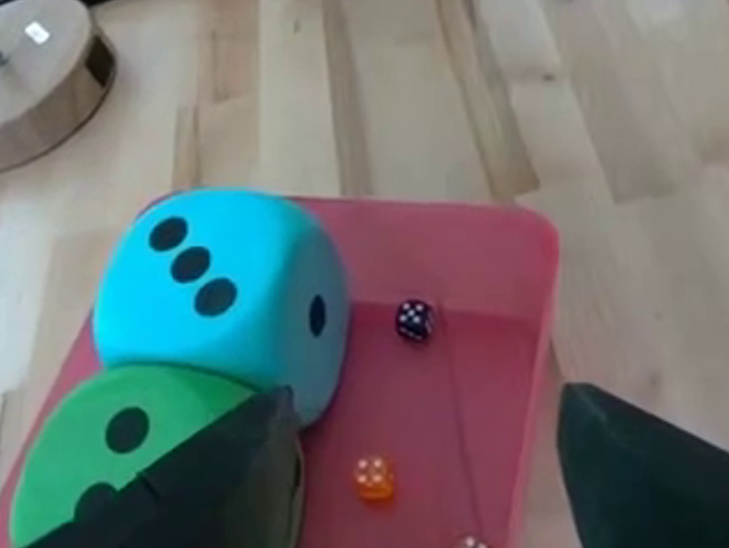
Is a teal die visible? Yes.
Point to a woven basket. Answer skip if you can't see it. skip
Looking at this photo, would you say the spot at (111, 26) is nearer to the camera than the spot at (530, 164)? No.
